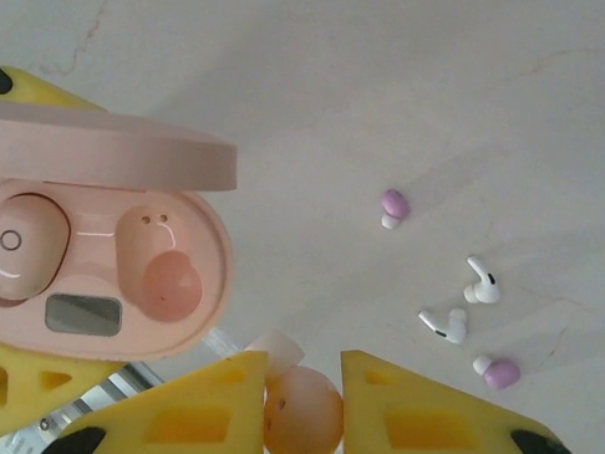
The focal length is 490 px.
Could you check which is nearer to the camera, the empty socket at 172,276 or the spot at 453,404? The spot at 453,404 is nearer.
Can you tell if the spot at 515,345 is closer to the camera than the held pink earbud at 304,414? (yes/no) No.
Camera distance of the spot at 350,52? The depth is 37.0 cm.
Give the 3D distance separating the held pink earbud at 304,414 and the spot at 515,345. Approximately 27.7 cm.
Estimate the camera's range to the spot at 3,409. 10.3 cm from the camera.
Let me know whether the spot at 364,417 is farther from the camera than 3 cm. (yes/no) Yes.
